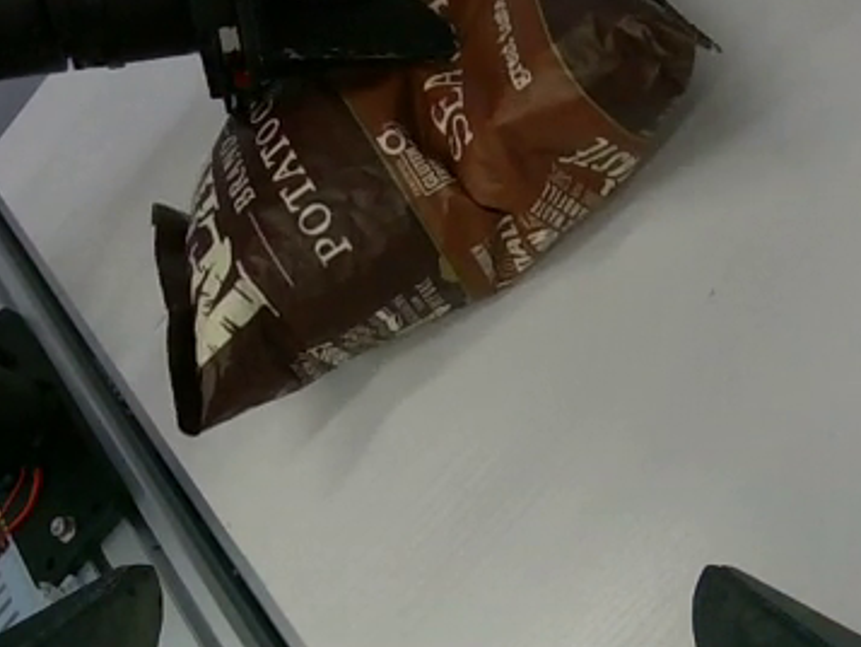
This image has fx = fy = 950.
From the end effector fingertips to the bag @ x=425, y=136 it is 0.258 metres.
